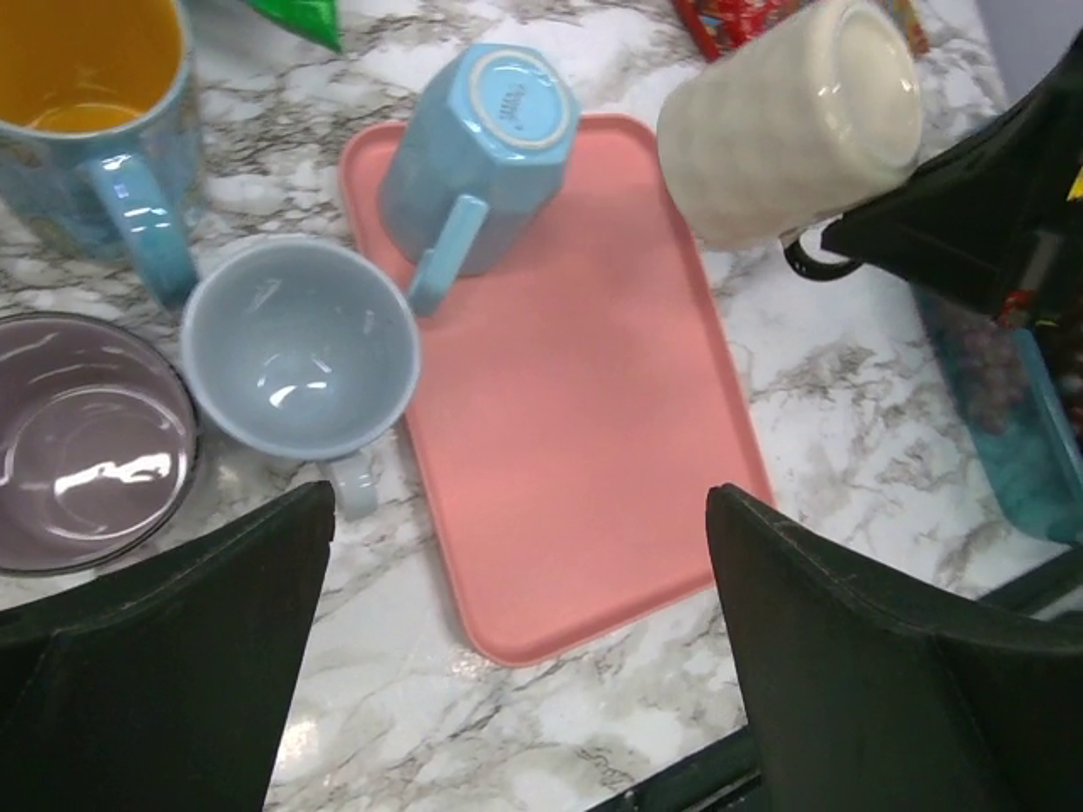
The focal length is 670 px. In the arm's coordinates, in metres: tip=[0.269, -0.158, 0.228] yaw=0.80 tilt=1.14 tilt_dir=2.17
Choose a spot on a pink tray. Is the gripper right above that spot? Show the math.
Pink tray: at (577, 415)
Spot straight below the gripper: (366, 536)
Error right in the image ~ 0.118 m
Error up in the image ~ 0.073 m
Image right, in the arm's axes = (cos(yaw), sin(yaw)) = (cos(0.80), sin(0.80)) = (0.697, 0.717)
Image up, in the arm's axes = (-sin(yaw), cos(yaw)) = (-0.717, 0.697)
Move = error right * image right + error up * image up = 0.118 * (0.697, 0.717) + 0.073 * (-0.717, 0.697) = (0.030, 0.135) m
Target = tip + move = (0.269, -0.158) + (0.030, 0.135) = (0.299, -0.023) m
Distance to move = sqrt(0.030**2 + 0.135**2) = 0.138 m
Lined up (within 0.02 m)? 0.138 >= 0.02, so no
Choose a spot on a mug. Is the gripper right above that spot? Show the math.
Mug: at (479, 161)
Spot straight below the gripper: (366, 536)
Error right in the image ~ 0.021 m
Error up in the image ~ 0.154 m
Image right, in the arm's axes = (cos(yaw), sin(yaw)) = (cos(0.80), sin(0.80)) = (0.697, 0.717)
Image up, in the arm's axes = (-sin(yaw), cos(yaw)) = (-0.717, 0.697)
Move = error right * image right + error up * image up = 0.021 * (0.697, 0.717) + 0.154 * (-0.717, 0.697) = (-0.096, 0.122) m
Target = tip + move = (0.269, -0.158) + (-0.096, 0.122) = (0.173, -0.036) m
Distance to move = sqrt((-0.096)**2 + 0.122**2) = 0.155 m
Lined up (within 0.02 m)? 0.155 >= 0.02, so no
